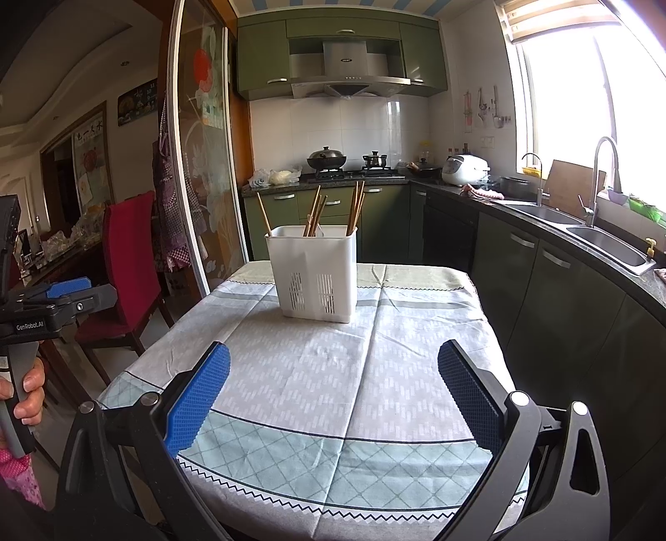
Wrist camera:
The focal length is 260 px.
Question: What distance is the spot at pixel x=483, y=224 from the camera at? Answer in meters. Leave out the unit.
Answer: 1.000

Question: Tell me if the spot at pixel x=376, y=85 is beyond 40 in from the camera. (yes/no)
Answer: yes

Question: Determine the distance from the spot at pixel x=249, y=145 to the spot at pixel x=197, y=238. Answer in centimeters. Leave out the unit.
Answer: 130.9

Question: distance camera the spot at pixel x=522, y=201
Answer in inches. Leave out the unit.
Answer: 43.3

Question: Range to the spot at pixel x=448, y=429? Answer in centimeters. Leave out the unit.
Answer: 23.3

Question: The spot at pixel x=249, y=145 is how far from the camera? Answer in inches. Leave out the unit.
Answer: 79.7

